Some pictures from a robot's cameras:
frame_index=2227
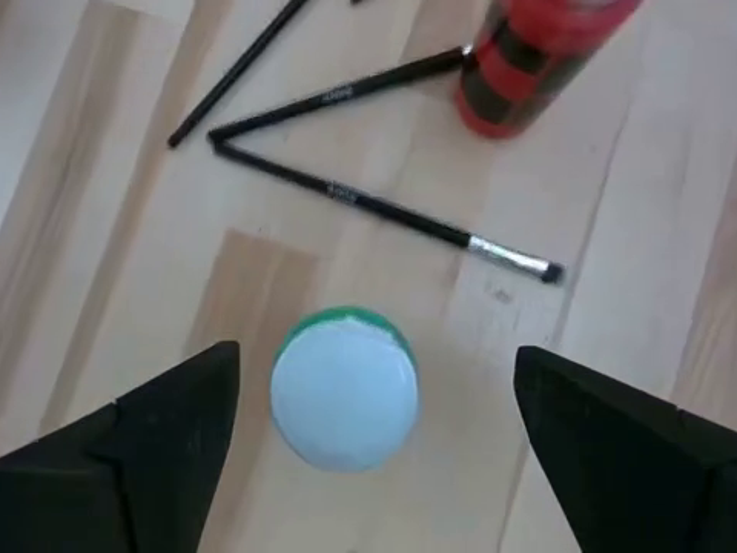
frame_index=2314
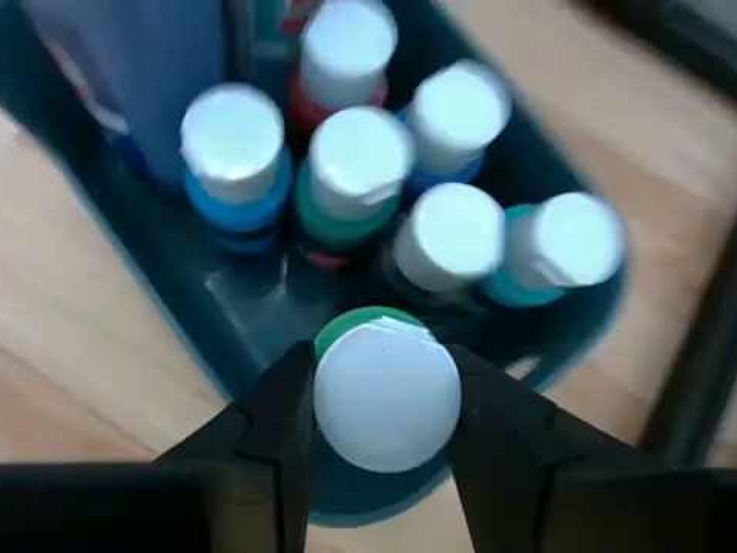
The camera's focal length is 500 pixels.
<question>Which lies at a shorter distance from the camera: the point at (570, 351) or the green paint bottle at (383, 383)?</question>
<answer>the green paint bottle at (383, 383)</answer>
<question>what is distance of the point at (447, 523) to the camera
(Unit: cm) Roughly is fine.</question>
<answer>22 cm</answer>
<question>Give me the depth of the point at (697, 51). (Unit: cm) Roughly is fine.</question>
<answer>29 cm</answer>
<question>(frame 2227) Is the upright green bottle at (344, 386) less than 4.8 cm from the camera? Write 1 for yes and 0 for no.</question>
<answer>0</answer>
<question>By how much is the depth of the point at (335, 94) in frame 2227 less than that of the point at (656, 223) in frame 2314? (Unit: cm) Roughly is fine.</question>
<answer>8 cm</answer>
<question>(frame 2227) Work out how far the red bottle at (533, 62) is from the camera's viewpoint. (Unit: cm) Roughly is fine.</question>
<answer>14 cm</answer>
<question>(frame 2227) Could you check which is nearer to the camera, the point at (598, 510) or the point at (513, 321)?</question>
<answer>the point at (598, 510)</answer>
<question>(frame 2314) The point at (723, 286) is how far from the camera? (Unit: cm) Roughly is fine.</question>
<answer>26 cm</answer>
